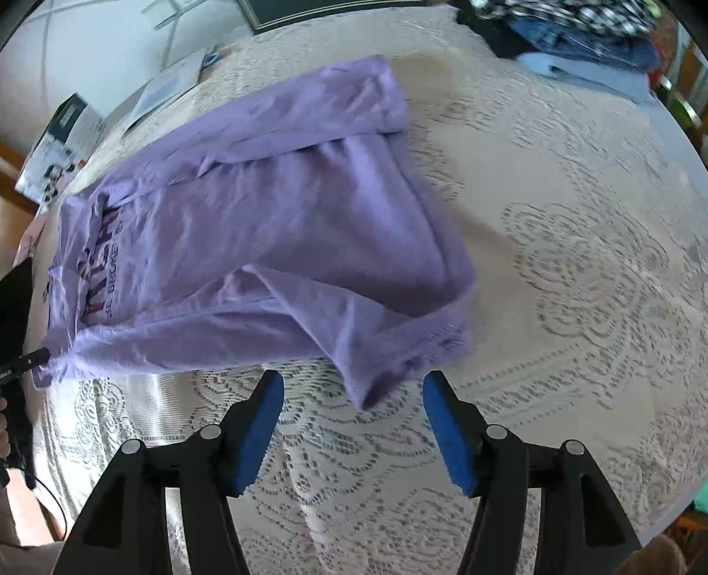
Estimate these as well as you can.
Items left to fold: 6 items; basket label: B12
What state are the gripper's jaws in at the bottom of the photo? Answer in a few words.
Open, holding nothing
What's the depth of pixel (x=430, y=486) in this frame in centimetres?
Pixel (x=430, y=486) is at a depth of 12.2 cm.
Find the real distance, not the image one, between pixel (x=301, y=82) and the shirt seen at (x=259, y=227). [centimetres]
Taking depth into account, pixel (x=301, y=82) and the shirt seen at (x=259, y=227) are 13.7 cm apart.
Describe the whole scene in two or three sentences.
A purple garment with dark lettering lies partly folded on a table covered by a pale, lacy patterned cloth. A pile of clothes sits at the top right, and a small box is near the left edge. Two black gripper jaws with blue pads reach in from the bottom.
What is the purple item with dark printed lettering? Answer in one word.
Shirt
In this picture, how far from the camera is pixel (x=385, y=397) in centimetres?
The camera sees pixel (x=385, y=397) at a depth of 14.1 cm.
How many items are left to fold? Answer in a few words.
6 items
